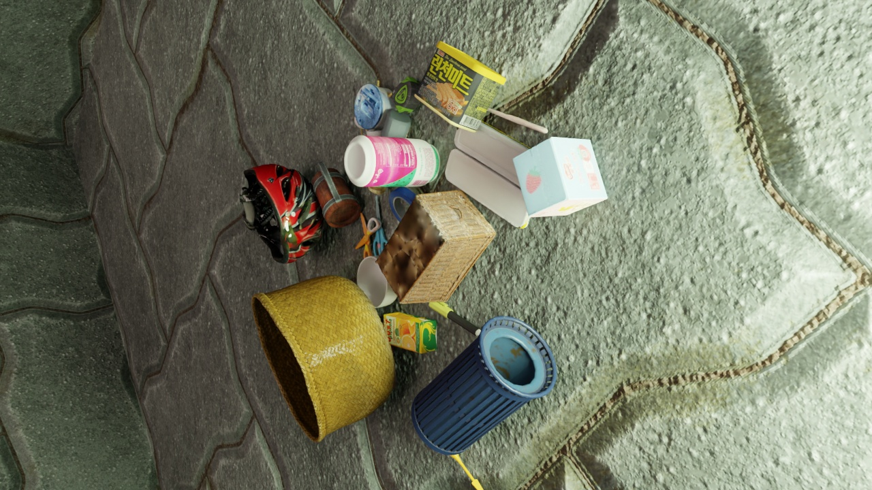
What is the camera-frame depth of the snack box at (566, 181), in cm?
89.8
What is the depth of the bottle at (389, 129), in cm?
121.9
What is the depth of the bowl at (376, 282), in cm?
126.9
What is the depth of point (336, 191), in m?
1.300
